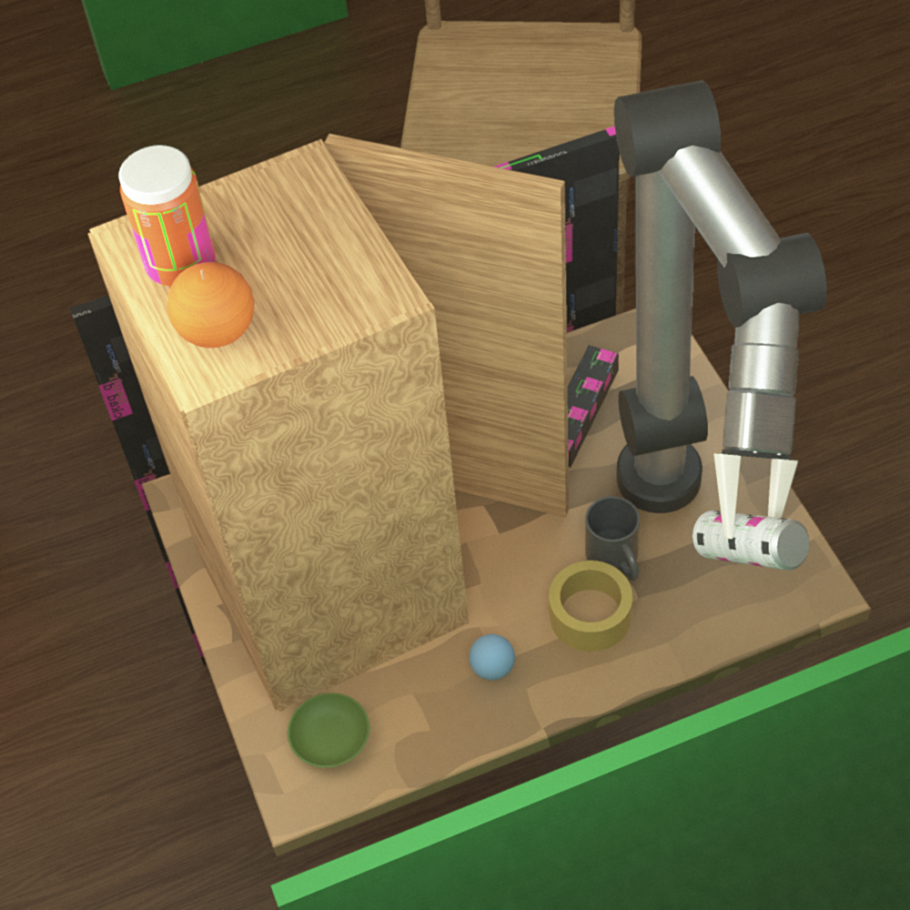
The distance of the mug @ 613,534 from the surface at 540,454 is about 16 centimetres.
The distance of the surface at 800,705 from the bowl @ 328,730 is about 72 centimetres.
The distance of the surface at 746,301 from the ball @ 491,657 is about 55 centimetres.
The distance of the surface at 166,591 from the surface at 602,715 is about 132 centimetres.
